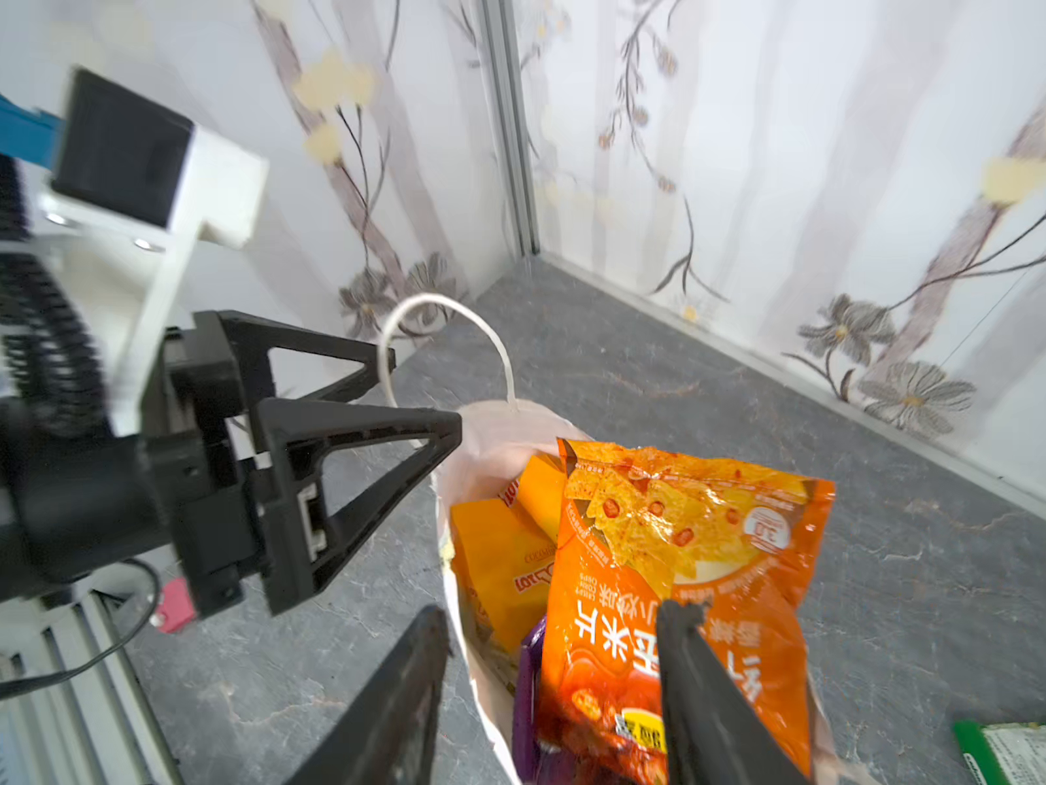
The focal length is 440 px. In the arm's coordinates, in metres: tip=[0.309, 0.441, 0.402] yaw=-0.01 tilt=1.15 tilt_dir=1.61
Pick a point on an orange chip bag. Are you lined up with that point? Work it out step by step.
Orange chip bag: pixel (677, 527)
Going straight down, the gripper lands at: (580, 703)
Error right in the picture ≈ 0.053 m
Error up in the picture ≈ 0.061 m
Picture right, in the arm's axes = (cos(yaw), sin(yaw)) = (cos(-0.01), sin(-0.01)) = (1.000, -0.010)
Picture up, in the arm's axes = (-sin(yaw), cos(yaw)) = (0.010, 1.000)
Move = error right × picture right + error up × picture up = 0.053 × (1.000, -0.010) + 0.061 × (0.010, 1.000) = (0.054, 0.060) m
Goal = tip + move = (0.309, 0.441) + (0.054, 0.060) = (0.363, 0.501) m
Distance to move = √(0.054² + 0.060²) = 0.081 m
Lined up (within 0.02 m)? 0.081 ≥ 0.02, so no
